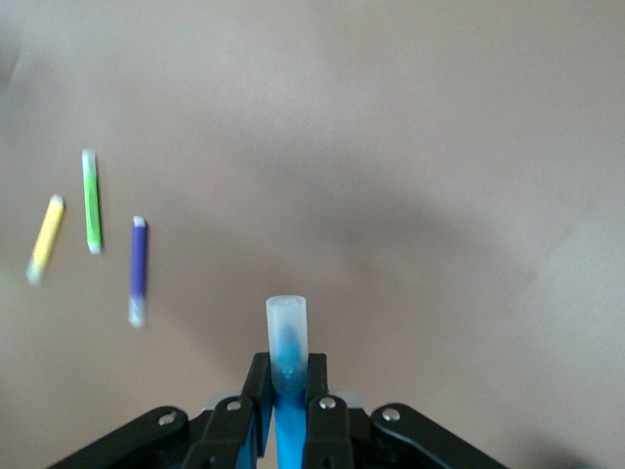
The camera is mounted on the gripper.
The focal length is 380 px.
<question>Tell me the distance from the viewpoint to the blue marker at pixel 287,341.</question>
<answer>141 mm</answer>
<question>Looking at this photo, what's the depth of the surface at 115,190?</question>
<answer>500 mm</answer>
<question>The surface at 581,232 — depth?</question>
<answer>297 mm</answer>
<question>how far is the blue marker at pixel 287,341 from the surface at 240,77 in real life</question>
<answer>364 mm</answer>
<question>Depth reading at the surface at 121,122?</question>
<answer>496 mm</answer>
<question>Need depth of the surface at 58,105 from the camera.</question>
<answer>548 mm</answer>
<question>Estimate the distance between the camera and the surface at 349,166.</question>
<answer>373 mm</answer>
